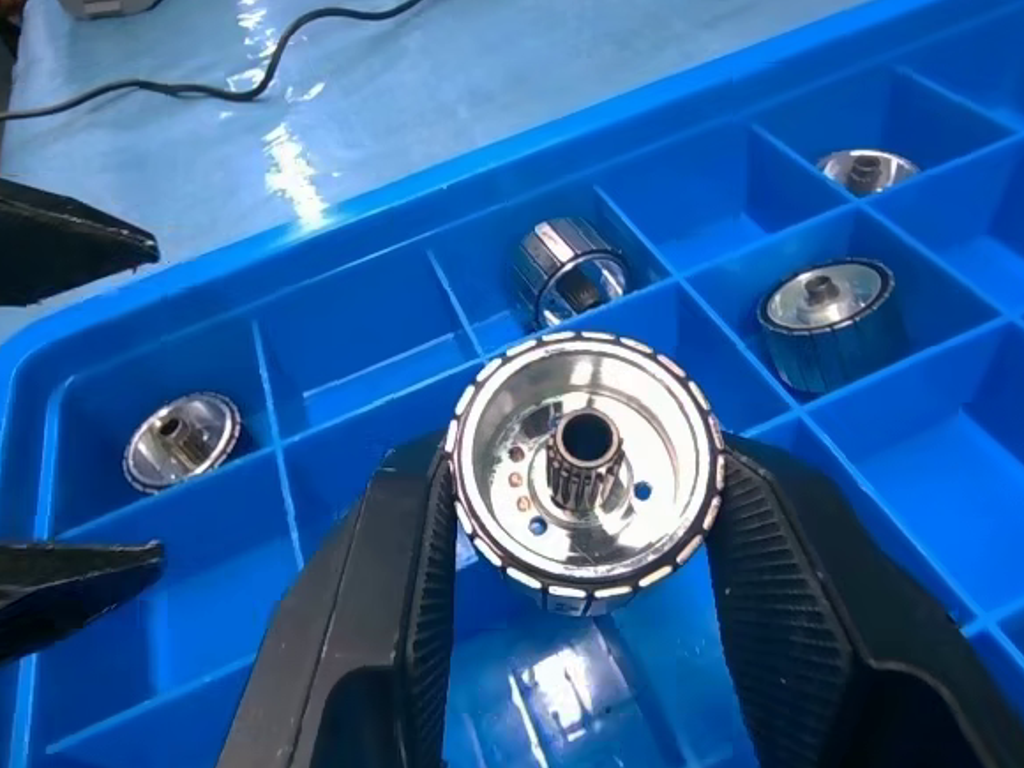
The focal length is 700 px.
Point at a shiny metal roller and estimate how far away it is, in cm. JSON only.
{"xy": [583, 444], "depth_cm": 9.0}
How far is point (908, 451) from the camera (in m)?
0.174
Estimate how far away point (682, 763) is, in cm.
13.7
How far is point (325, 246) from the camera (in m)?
0.188
